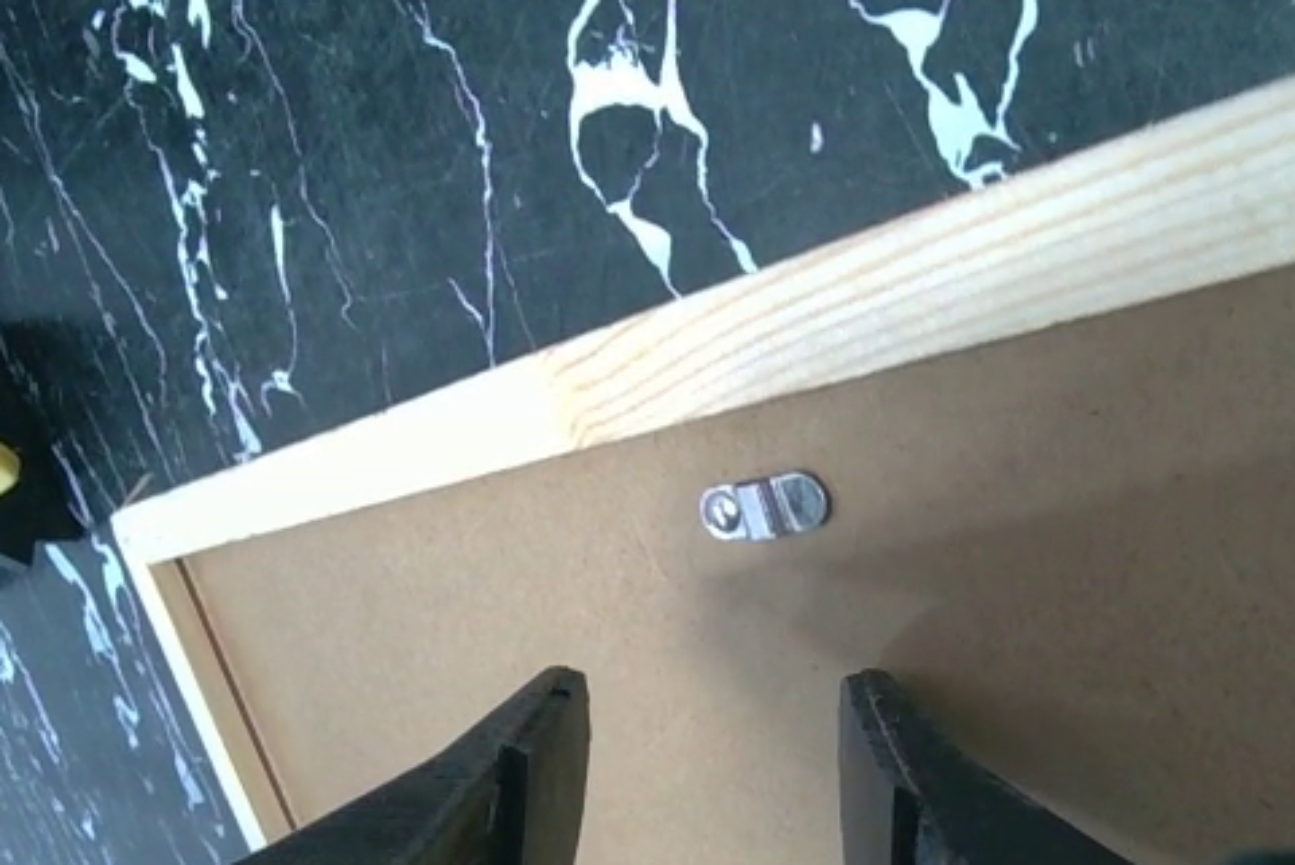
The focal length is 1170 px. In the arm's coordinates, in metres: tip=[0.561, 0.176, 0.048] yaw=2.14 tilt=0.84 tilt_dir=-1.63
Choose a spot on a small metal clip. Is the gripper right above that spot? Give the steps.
Small metal clip: at (776, 505)
Going straight down, the gripper lands at: (793, 645)
Offset right in the picture ~ -0.002 m
Offset up in the picture ~ 0.021 m
Picture right, in the arm's axes = (cos(yaw), sin(yaw)) = (cos(2.14), sin(2.14)) = (-0.539, 0.842)
Picture up, in the arm's axes = (-sin(yaw), cos(yaw)) = (-0.842, -0.539)
Move = offset right * picture right + offset up * picture up = -0.002 * (-0.539, 0.842) + 0.021 * (-0.842, -0.539) = (-0.017, -0.013) m
Goal = tip + move = (0.561, 0.176) + (-0.017, -0.013) = (0.544, 0.163) m
Distance to move = sqrt((-0.017)**2 + (-0.013)**2) = 0.021 m
Lined up (within 0.02 m)? 0.021 >= 0.02, so no
